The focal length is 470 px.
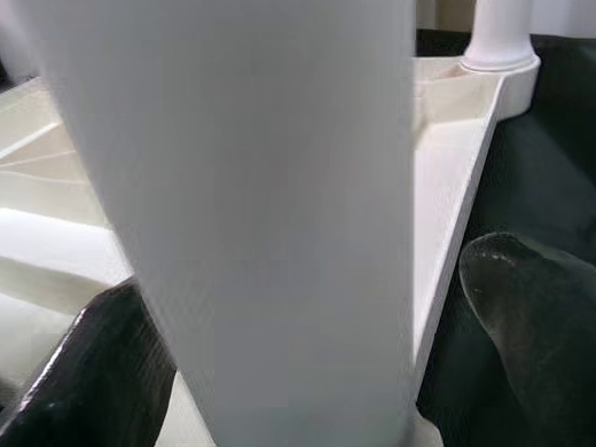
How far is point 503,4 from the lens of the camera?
0.987 ft

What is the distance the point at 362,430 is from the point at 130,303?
4.1 cm

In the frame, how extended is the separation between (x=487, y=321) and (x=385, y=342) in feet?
0.127

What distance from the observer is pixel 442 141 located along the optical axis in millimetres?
296

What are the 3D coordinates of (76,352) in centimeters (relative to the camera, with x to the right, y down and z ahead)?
(-3.0, 1.7, 6.2)

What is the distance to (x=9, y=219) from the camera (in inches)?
10.97

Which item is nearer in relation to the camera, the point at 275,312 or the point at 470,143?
the point at 275,312

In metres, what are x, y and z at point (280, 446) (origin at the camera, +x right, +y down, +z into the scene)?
(-0.003, 0.033, 0.068)

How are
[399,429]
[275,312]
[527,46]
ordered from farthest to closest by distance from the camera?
[527,46] > [399,429] > [275,312]

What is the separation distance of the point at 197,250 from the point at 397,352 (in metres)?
0.032

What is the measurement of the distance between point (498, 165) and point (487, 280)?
21.9 centimetres

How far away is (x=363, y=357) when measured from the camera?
6.2cm

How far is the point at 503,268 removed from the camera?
0.084 m

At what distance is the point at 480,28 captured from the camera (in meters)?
0.313

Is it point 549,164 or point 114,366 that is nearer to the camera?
point 114,366

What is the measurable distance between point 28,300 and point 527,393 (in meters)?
0.216

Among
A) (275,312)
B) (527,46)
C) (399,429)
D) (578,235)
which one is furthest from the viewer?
(527,46)

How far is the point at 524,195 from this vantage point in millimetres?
255

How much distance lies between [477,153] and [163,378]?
0.214 meters

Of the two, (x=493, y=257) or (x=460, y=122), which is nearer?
(x=493, y=257)

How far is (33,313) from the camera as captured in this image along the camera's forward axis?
20.7 centimetres

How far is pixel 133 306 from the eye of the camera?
0.072 metres

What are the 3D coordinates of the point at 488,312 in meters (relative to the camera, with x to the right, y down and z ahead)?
(0.037, 0.017, 0.090)
